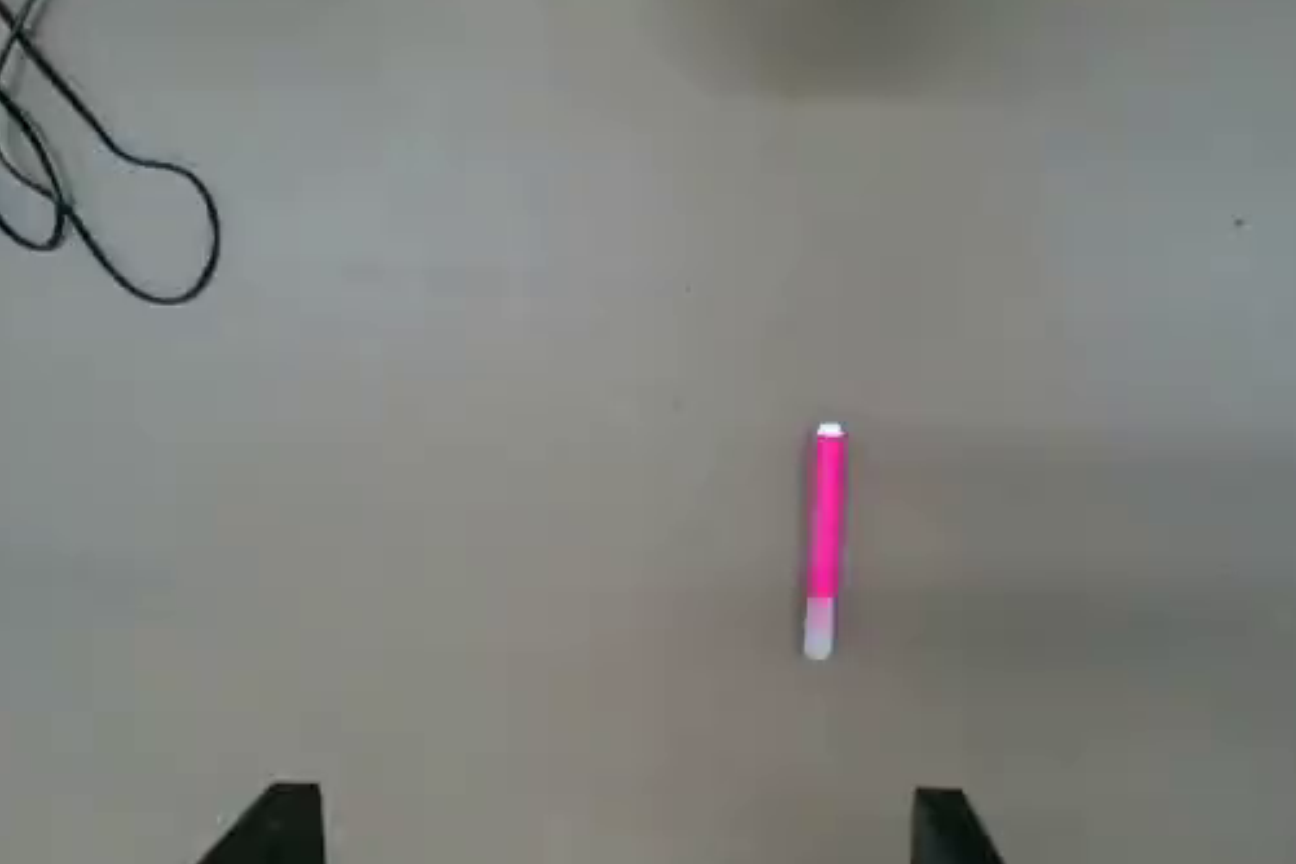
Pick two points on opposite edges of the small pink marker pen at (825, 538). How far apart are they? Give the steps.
Actual size ≈ 13.2 cm
Opposite edges: (820, 658), (830, 423)
Apparent size = √((830 - 820)² + (658 - 423)²) = 235 px
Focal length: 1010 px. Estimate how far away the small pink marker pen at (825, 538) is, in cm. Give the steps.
Distance = focal length × actual size / apparent size = 1010 × 13.2 / 235 = 56.7 cm
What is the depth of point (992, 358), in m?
0.55
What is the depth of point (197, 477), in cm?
57.5
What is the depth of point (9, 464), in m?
0.58
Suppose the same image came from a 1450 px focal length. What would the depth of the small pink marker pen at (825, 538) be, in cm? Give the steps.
Distance = focal length × actual size / apparent size = 1450 × 13.2 / 235 = 81.4 cm
